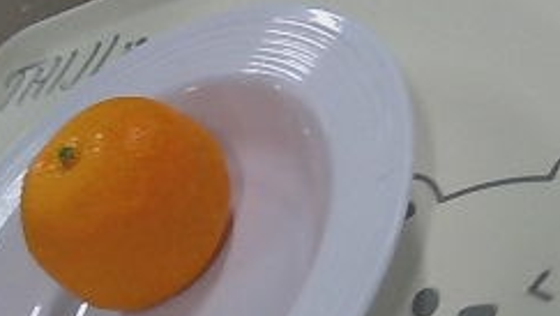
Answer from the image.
Planning a pinch grasp on the orange located at x=123, y=201: how wide is it? 7.4 cm
Compute the depth of the orange located at x=123, y=201 in camera coordinates. 35.4 cm
